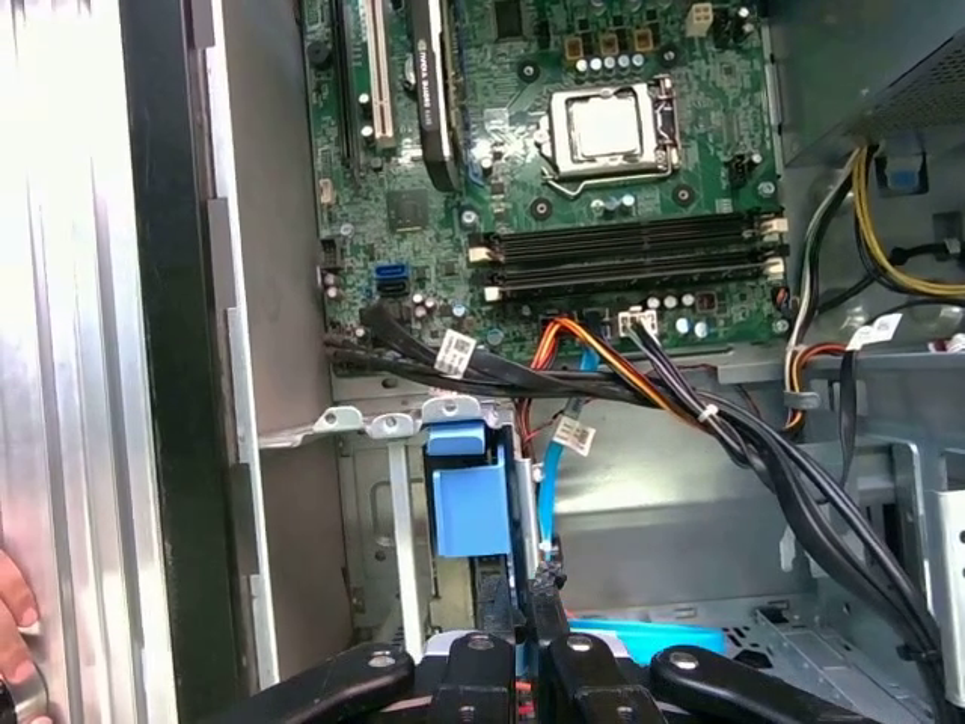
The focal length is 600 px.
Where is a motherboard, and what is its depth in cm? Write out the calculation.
Position in the image: (531, 162)
Edge pixels: (317, 181), (777, 181)
Apparent size = 777 − 317 = 460 px
Real size ≈ 24.5 cm
Distance from the camera = focal length × real size / apparent size = 600 × 24.5 / 460 = 32.0 cm
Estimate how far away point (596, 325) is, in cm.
28.6
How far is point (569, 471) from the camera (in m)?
0.34
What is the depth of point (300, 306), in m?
0.28
